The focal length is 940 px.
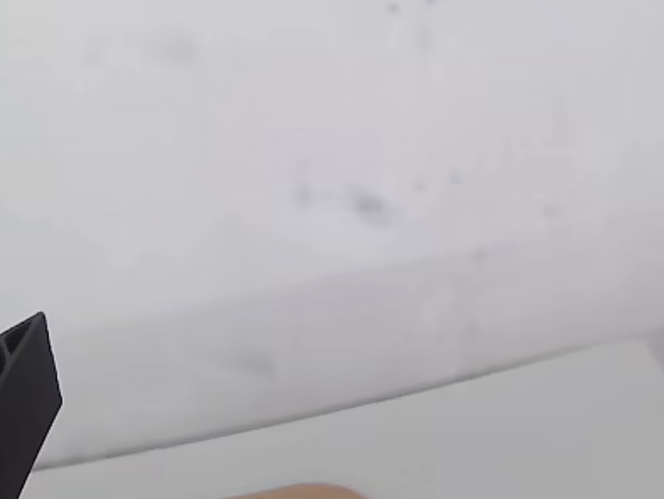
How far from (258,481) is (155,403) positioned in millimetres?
350

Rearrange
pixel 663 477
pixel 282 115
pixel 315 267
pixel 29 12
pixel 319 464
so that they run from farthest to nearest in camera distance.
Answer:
pixel 315 267 > pixel 282 115 > pixel 29 12 > pixel 319 464 > pixel 663 477

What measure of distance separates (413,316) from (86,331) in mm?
283

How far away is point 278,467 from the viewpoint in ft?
1.61

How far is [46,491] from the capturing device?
0.50 meters

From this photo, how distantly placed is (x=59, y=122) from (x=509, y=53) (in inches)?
13.87

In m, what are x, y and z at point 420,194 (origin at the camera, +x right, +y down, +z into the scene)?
(0.071, -0.044, 0.745)

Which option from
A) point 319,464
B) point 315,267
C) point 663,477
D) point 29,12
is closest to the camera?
point 663,477

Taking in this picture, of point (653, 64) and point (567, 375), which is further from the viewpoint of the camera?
point (653, 64)

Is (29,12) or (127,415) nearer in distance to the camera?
(29,12)

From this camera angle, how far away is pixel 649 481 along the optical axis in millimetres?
424

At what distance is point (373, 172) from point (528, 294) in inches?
7.28

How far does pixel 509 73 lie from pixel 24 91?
37.8 centimetres

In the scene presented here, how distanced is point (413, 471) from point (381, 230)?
31.6 centimetres

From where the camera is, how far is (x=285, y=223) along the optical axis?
29.29 inches

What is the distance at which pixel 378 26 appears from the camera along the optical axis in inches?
26.67

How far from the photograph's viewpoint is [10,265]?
2.414 feet

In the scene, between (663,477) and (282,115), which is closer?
(663,477)

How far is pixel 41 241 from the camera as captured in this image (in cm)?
72.9

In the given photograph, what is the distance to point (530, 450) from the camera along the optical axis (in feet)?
1.52

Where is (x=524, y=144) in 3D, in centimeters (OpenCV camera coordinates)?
(15.5, -8.5, 73.5)

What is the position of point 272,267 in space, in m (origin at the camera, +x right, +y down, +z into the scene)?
(-0.049, 0.014, 0.760)

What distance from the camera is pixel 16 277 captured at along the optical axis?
29.17 inches
